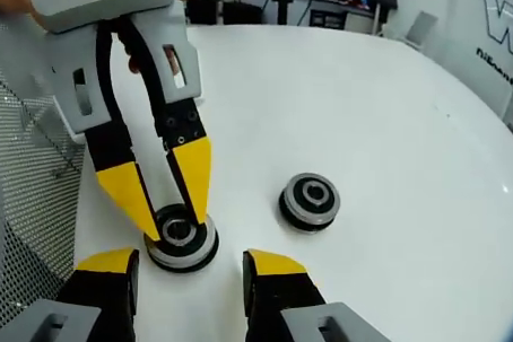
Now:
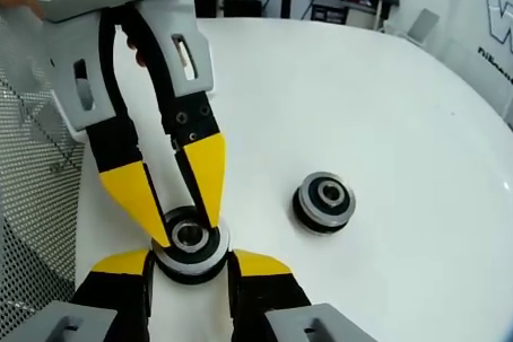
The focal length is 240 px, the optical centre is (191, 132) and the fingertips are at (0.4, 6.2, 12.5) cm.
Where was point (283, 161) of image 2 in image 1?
[270, 163]
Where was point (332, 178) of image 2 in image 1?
[317, 179]
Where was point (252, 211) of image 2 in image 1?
[239, 209]
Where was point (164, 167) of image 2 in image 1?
[156, 168]
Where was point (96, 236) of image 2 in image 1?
[94, 233]
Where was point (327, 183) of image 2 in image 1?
[311, 183]
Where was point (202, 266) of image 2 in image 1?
[190, 259]
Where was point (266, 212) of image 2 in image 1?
[252, 210]
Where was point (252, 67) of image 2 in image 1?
[245, 73]
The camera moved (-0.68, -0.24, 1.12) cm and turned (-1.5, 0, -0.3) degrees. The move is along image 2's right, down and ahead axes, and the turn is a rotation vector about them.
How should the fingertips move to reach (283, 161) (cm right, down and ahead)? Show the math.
Same point in image 1: (270, 163)
Lens distortion: too large to triangulate
Depth by eye: about 18.1 cm
Right of the camera: about 7.3 cm
Down from the camera: about 2.3 cm
From the fingertips = (right, down, depth) - fingertips = (7.3, 2.3, 18.1) - (0.4, 6.2, 12.5) = (6.9, -3.9, 5.6) cm
Between the fingers? no
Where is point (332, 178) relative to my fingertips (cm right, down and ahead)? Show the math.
Same point in image 1: (317, 179)
Lens distortion: too large to triangulate
Depth by eye: about 14.2 cm
Right of the camera: about 9.7 cm
Down from the camera: about 3.2 cm
From the fingertips = (right, down, depth) - fingertips = (9.7, 3.2, 14.2) - (0.4, 6.2, 12.5) = (9.3, -3.0, 1.7) cm
Between the fingers? no
